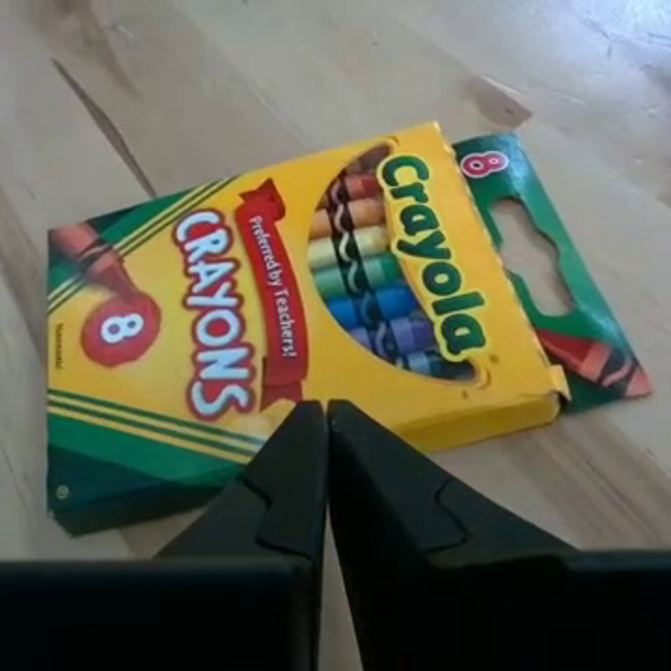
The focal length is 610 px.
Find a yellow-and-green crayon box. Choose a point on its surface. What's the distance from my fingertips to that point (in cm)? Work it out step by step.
Where the fingertips would meet: pixel (336, 437), depth ≈ 10.9 cm
Yellow-and-green crayon box: pixel (295, 282), depth ≈ 12.4 cm
Ahead = object depth − fingertip depth = 12.4 − 10.9 = 1.5 cm
Right of the fingertips ≈ -0.7 cm
Down from the fingertips ≈ -2.9 cm
Distance = √(ahead² + right² + down²) = √(1.5² + (-0.7)² + (-2.9)²) = 3.3 cm
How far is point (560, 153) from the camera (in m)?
0.138
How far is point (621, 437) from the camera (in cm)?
10.8
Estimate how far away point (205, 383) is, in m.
0.118
